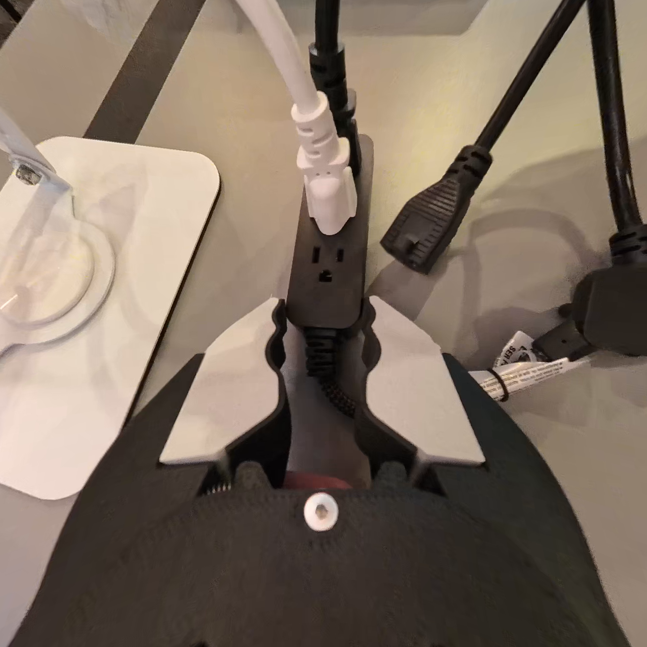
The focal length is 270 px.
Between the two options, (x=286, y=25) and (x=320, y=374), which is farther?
(x=320, y=374)

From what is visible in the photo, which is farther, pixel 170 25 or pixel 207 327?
pixel 170 25

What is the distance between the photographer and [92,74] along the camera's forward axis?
0.234 m

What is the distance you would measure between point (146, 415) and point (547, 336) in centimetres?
15.7

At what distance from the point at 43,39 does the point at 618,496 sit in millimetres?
540

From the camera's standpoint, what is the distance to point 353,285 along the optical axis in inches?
5.27

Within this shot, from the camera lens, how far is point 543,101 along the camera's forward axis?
0.184m

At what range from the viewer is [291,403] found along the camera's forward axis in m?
0.147

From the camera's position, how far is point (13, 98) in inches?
9.27

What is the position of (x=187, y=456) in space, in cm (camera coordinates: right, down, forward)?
(-3.1, 3.0, 6.2)

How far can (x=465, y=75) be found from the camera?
19.6 cm

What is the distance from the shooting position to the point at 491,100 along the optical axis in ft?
0.619

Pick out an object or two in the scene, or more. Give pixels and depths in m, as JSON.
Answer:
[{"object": "white plug", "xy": [327, 182], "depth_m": 0.118}, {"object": "loose black connector", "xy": [430, 217], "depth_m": 0.127}, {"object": "black plug", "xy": [336, 101], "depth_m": 0.112}, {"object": "grey worktop", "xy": [245, 104], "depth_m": 0.209}, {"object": "black power strip", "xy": [329, 266], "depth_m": 0.138}]

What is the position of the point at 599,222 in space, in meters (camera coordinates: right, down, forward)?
(0.161, -0.059, 0.158)

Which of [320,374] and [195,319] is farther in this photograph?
[195,319]

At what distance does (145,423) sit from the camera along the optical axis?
2.70 inches

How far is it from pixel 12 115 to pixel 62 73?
0.180 ft

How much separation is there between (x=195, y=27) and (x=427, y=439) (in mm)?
363
